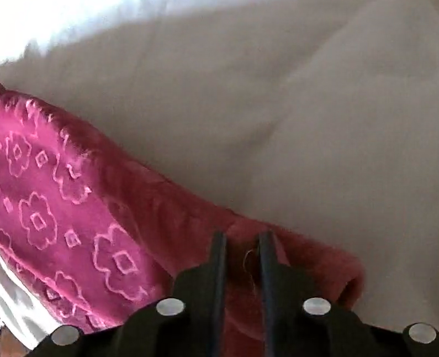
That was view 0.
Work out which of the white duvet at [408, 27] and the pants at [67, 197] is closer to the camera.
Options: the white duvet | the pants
the white duvet

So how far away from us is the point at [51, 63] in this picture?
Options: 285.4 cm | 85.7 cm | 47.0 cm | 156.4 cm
47.0 cm

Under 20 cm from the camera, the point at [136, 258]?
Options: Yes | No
No

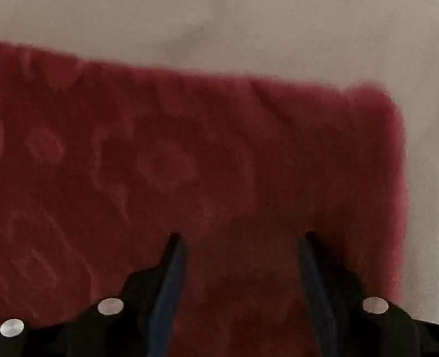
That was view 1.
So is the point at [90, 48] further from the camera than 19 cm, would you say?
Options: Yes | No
Yes

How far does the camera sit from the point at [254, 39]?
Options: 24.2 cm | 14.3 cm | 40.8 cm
24.2 cm

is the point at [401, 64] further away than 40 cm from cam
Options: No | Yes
No

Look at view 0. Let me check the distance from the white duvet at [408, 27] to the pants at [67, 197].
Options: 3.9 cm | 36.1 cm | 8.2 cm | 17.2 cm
36.1 cm

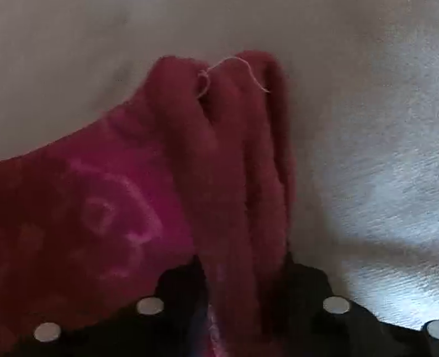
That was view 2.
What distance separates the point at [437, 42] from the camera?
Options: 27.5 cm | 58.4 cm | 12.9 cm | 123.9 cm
12.9 cm

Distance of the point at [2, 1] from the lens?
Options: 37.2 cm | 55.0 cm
37.2 cm

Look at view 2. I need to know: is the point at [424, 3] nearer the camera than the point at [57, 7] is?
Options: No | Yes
Yes

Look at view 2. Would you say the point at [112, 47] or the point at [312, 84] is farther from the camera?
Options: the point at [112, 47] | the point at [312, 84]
the point at [112, 47]

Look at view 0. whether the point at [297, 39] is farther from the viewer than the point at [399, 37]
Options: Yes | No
Yes

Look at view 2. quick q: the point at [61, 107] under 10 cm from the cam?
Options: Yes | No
No

